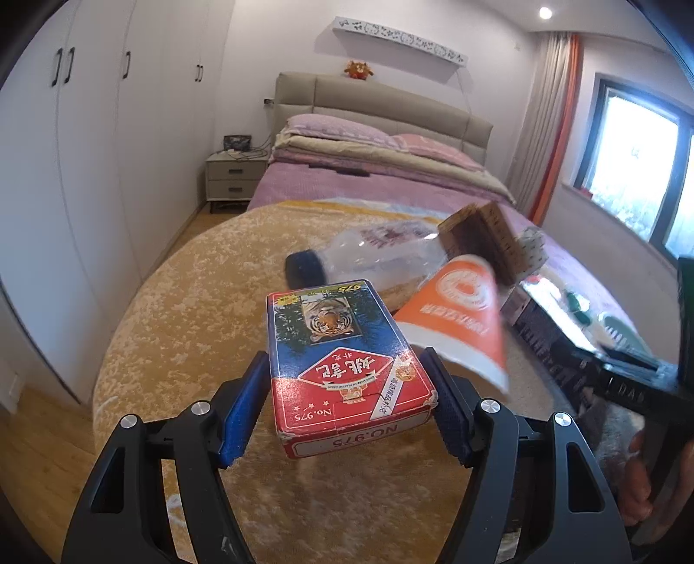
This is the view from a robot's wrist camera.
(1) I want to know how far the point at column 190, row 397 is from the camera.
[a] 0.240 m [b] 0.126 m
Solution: b
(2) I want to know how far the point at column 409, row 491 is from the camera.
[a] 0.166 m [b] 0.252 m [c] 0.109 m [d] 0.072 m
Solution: c
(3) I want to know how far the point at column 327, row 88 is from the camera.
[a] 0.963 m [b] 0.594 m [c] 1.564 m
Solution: c
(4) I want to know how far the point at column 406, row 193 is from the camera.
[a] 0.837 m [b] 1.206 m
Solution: b
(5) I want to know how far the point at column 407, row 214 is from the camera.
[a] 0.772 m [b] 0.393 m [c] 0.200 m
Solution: b
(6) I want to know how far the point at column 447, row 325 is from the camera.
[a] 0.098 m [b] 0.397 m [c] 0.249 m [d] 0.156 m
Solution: d
